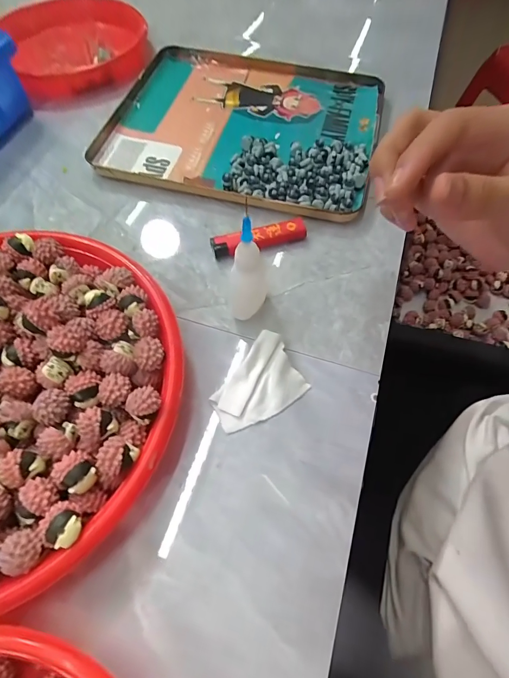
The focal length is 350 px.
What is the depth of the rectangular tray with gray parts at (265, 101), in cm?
34.6
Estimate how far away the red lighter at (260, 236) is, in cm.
28.8
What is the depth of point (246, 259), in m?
0.214
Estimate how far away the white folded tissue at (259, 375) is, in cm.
23.4
